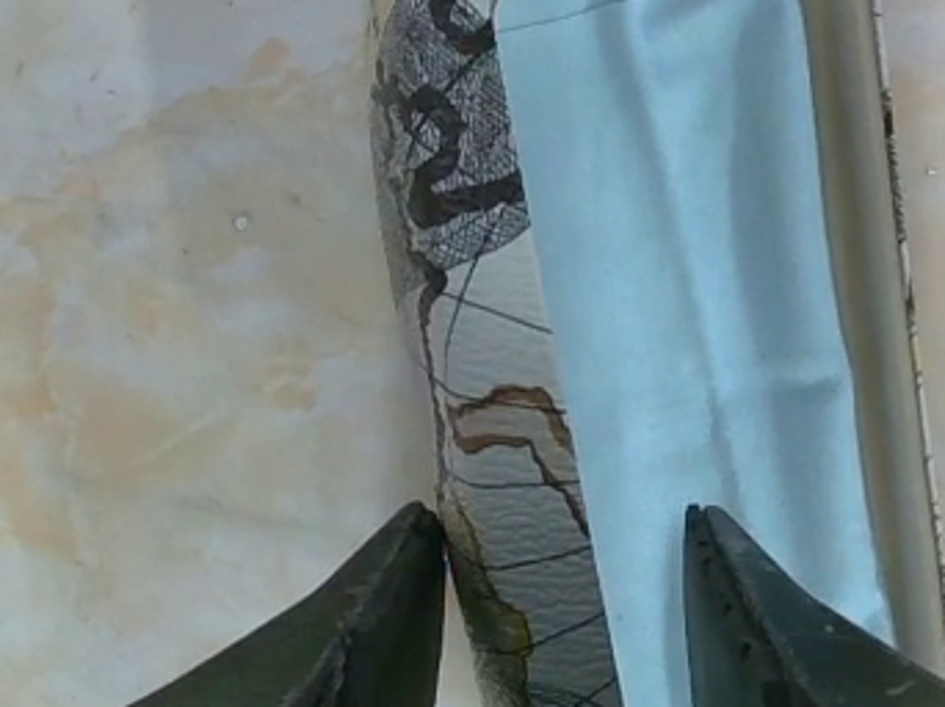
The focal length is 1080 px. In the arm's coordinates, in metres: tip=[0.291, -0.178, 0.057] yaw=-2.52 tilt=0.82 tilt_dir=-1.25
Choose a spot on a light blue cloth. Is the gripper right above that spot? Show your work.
Light blue cloth: pixel (659, 75)
Spot straight below the gripper: (565, 535)
Offset right in the picture ≈ 0.026 m
Offset up in the picture ≈ 0.069 m
Picture right, in the arm's axes = (cos(yaw), sin(yaw)) = (cos(-2.52), sin(-2.52)) = (-0.813, -0.582)
Picture up, in the arm's axes = (-sin(yaw), cos(yaw)) = (0.582, -0.813)
Move = offset right · picture right + offset up · picture up = 0.026 · (-0.813, -0.582) + 0.069 · (0.582, -0.813) = (0.019, -0.071) m
New position = tip + move = (0.291, -0.178) + (0.019, -0.071) = (0.310, -0.249) m
Distance to move = √(0.019² + (-0.071)²) = 0.073 m
Lined up (within 0.02 m)? 0.073 ≥ 0.02, so no
